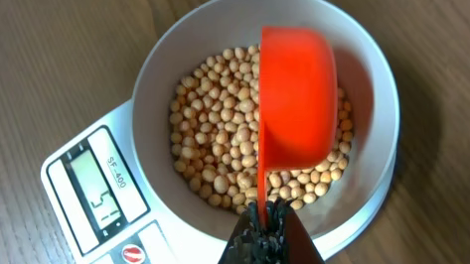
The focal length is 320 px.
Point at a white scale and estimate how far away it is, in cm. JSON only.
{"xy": [146, 258], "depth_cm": 19.6}
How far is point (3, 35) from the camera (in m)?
0.270
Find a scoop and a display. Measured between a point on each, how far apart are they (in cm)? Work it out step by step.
Scoop: pixel (298, 74), depth ~ 12.4 cm
Display: pixel (104, 207), depth ~ 20.7 cm
Difference across the image ~ 13.6 cm
Depth difference = 20.7 - 12.4 = 8.3 cm
Distance = sqrt(difference across the image**2 + depth difference**2) = sqrt(13.6**2 + 8.3**2) = 15.9 cm
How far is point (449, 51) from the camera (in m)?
0.227
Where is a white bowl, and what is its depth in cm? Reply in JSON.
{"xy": [221, 25], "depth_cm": 16.8}
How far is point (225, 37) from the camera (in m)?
0.176
